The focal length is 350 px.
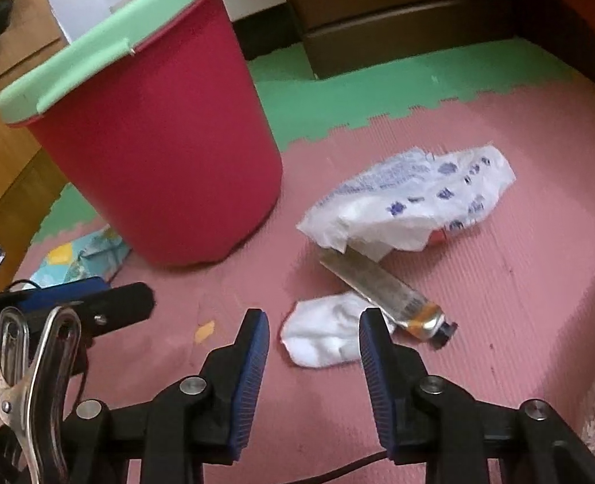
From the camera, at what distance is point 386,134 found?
41.2 centimetres

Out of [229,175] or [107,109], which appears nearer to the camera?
[107,109]

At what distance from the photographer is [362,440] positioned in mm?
202

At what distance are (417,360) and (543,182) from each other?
29.0cm

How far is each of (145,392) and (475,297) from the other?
294mm

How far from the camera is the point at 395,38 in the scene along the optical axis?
0.529 meters

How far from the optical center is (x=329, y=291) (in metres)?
0.290

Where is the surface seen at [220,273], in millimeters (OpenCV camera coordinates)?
(-78, 32, 351)

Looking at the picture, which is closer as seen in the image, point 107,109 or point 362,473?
point 362,473

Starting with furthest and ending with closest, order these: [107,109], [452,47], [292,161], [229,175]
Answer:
[452,47] → [292,161] → [229,175] → [107,109]

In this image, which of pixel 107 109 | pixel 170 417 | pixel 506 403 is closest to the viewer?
pixel 170 417

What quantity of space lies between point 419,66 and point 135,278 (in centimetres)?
53.9

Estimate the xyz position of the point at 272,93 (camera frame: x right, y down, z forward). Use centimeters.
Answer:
(-4.9, -28.1, 62.9)

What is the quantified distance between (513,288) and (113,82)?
32.1 cm

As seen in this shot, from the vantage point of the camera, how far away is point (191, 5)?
196 millimetres

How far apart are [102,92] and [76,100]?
0.020 metres

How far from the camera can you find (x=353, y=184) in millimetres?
237

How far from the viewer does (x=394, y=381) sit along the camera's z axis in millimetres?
82

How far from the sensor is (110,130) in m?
0.221

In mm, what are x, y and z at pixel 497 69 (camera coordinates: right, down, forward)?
(310, -267, 438)

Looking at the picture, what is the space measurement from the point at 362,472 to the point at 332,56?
0.600 meters

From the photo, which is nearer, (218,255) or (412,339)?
(412,339)

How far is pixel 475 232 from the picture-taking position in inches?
10.79
